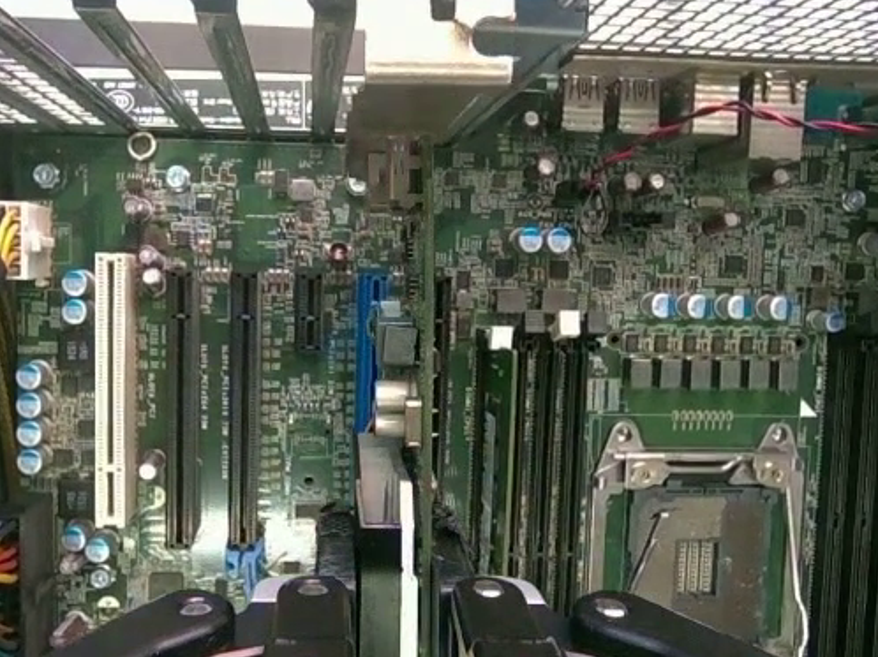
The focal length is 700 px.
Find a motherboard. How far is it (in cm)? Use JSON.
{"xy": [586, 342], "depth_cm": 22.0}
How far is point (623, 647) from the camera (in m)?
0.09
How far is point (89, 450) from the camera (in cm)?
22.6
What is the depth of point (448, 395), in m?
0.23
